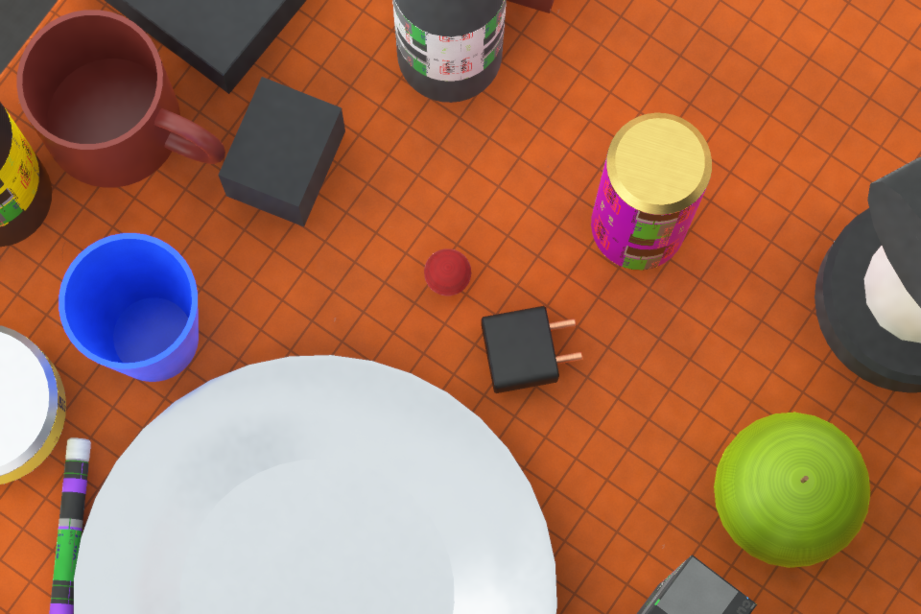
**Question:** Is the can at pixel (649, 190) less than 0.48 m from the camera? (Y/N)
**Answer:** N

**Question:** Please tell me the depth of the block at pixel (282, 152) as seen from the camera. Reply in plain English.
**Answer:** The camera is 1.20 m from the block at pixel (282, 152).

**Question:** From where this photo was taken, how far away is pixel (362, 2)? Reply in plain English.
**Answer:** Its depth is about 1.27 m.

